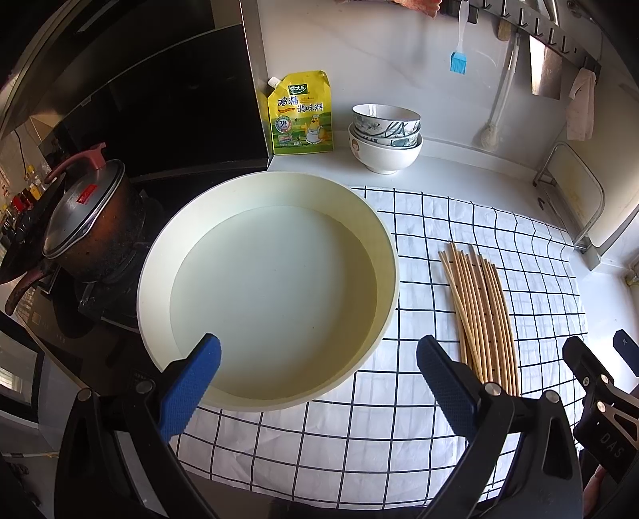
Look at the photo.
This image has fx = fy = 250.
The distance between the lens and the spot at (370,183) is 41 cm.
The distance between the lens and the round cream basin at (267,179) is 32 cm.
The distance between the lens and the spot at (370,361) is 25 cm.
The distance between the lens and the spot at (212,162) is 46 cm.
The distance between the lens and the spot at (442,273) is 31 cm.
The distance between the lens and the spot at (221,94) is 33 cm.
